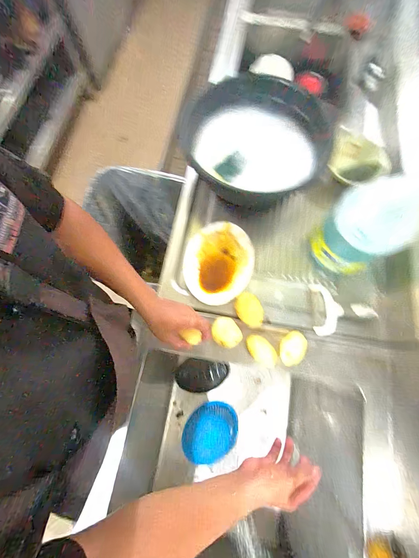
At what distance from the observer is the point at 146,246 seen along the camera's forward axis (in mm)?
1144

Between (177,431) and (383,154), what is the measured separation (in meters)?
1.21

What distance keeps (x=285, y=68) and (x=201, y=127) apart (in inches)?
25.75

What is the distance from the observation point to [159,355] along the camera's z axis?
105.6 cm

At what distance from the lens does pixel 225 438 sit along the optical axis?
93.1 cm

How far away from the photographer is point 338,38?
1.02 m

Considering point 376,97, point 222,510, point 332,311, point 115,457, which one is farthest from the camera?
point 376,97

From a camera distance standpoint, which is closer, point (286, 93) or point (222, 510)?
point (222, 510)

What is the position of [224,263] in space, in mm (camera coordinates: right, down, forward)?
(40, -42, 626)

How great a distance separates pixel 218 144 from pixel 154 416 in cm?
112.2

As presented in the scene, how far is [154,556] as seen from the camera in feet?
0.99

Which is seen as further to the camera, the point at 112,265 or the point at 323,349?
the point at 323,349

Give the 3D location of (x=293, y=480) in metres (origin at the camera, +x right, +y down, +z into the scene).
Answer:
(0.146, 0.348, 0.402)

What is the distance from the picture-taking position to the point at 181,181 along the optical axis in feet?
2.71

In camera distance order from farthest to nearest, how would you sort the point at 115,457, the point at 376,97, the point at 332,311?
the point at 376,97 → the point at 332,311 → the point at 115,457

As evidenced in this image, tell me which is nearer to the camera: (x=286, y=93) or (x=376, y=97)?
(x=286, y=93)

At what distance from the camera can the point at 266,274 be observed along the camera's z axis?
0.63 metres

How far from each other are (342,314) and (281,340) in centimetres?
17.0

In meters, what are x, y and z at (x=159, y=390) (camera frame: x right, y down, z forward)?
(-0.217, 0.480, 1.007)

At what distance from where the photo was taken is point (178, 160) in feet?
3.43

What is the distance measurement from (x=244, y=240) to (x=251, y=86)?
0.50 metres

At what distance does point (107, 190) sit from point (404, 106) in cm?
109.7

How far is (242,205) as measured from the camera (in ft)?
2.32
